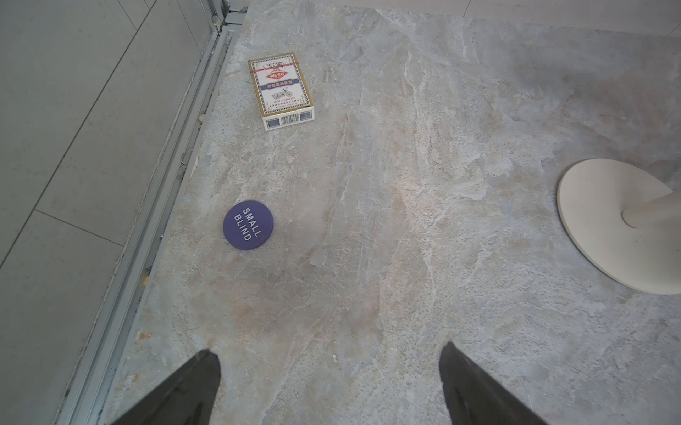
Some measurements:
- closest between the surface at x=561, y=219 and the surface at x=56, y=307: The surface at x=56, y=307.
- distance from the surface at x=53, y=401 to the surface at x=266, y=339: 200 millimeters.
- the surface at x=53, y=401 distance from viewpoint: 206 millimeters.
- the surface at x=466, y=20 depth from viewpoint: 357 millimeters.
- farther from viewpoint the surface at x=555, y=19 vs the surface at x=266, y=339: The surface at x=555, y=19.
